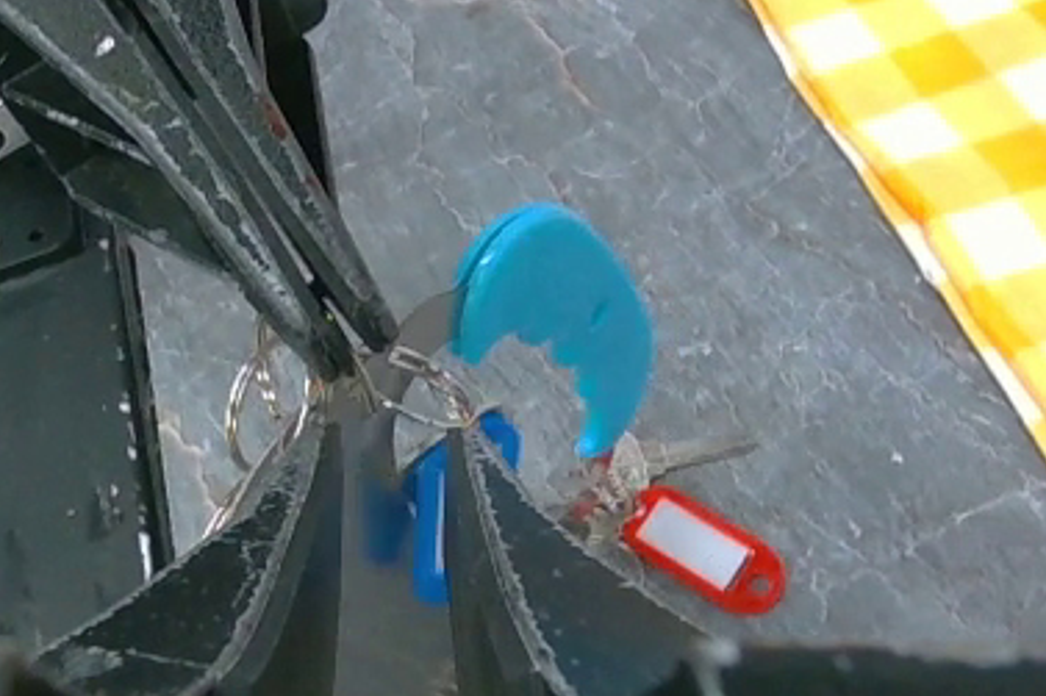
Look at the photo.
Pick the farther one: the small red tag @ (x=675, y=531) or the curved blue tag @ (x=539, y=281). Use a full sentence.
Of the small red tag @ (x=675, y=531) and the curved blue tag @ (x=539, y=281), the one with the larger depth is the small red tag.
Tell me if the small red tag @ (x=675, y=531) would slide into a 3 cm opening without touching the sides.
Yes.
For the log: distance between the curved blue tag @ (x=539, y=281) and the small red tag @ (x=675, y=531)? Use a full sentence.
The segment joining the curved blue tag @ (x=539, y=281) and the small red tag @ (x=675, y=531) has a length of 14.6 cm.
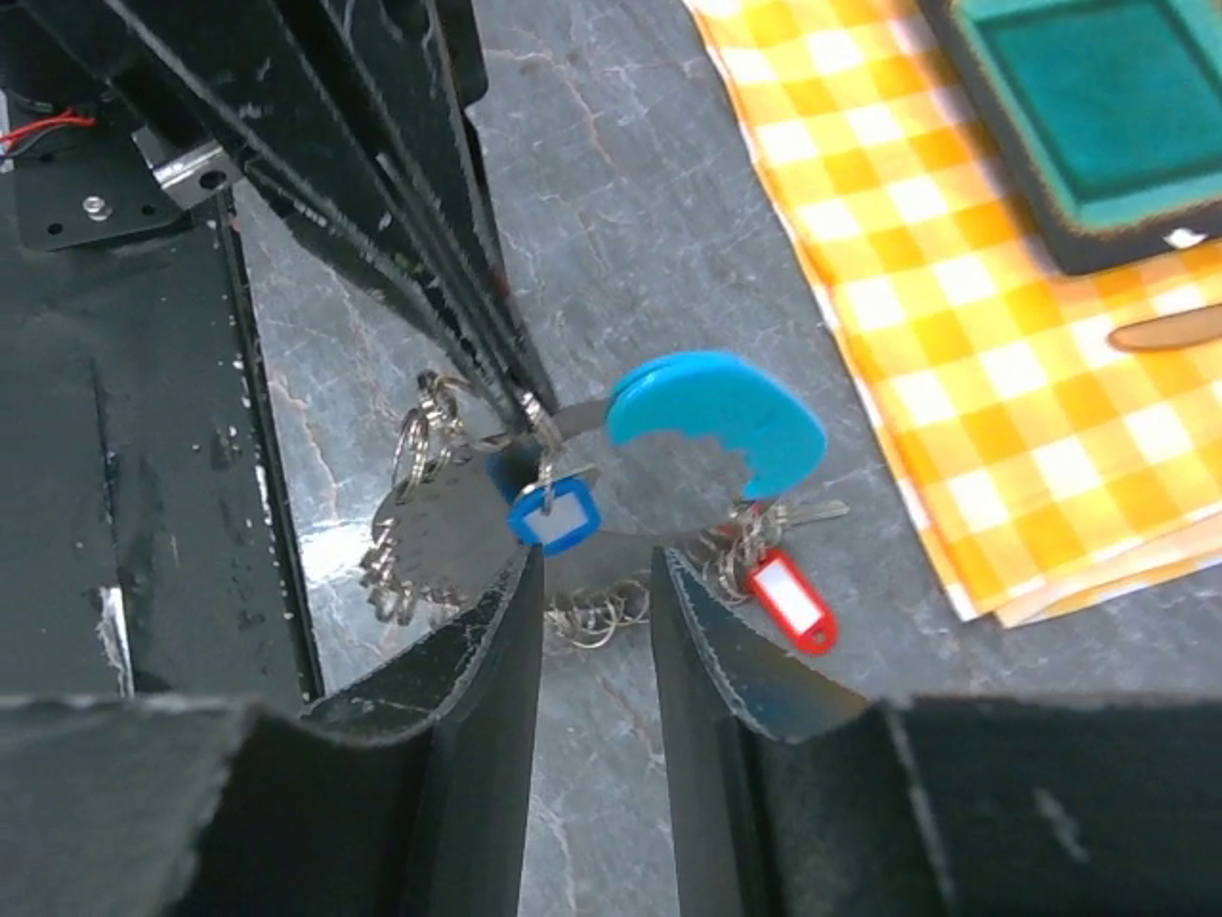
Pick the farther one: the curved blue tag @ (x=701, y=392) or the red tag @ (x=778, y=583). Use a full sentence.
Of the curved blue tag @ (x=701, y=392) and the red tag @ (x=778, y=583), the one with the larger depth is the red tag.
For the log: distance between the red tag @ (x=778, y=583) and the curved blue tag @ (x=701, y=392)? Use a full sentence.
The segment joining the red tag @ (x=778, y=583) and the curved blue tag @ (x=701, y=392) has a length of 14.1 cm.
